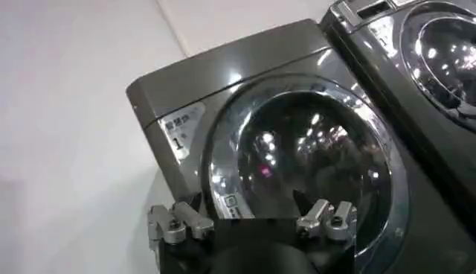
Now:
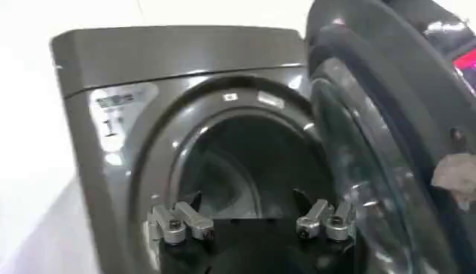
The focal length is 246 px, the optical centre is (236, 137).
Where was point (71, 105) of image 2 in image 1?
[150, 132]
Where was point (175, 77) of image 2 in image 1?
[216, 92]
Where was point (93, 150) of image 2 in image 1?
[171, 161]
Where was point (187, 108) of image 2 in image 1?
[229, 115]
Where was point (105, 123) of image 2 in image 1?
[174, 140]
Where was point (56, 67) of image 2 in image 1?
[134, 107]
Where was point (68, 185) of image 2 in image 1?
[152, 188]
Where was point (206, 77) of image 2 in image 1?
[240, 85]
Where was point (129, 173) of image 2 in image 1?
[196, 172]
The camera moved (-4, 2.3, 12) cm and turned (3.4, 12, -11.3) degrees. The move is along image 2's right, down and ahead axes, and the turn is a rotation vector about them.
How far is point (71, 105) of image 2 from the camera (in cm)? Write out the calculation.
In image 1: (150, 132)
Lens distortion: small
Corrected for the turn = (150, 132) rotated by (-3.4, -12, 11.3) degrees = (89, 123)
Disparity in x = 89 − 71 = 18 px
Pixels from centre = 89 − 236 = -147 px
Depth = (focal length × move right − pixels from centre × move ahead) / disparity = (246 × (-4) − (-147) × 12) / 18 = (-984 − (-1764)) / 18 = 780 / 18 = 43.3 cm
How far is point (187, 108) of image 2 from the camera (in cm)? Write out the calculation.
In image 1: (229, 115)
Lens distortion: small
Corrected for the turn = (229, 115) rotated by (-3.4, -12, 11.3) degrees = (180, 123)
Disparity in y = 123 − 108 = 15 px
Pixels from centre = 123 − 137 = -14 px
Depth = (focal length × move down − pixels from centre × move ahead) / disparity = (246 × 2.3 − (-14) × 12) / 15 = (565.8 − (-168)) / 15 = 733.8 / 15 = 48.9 cm
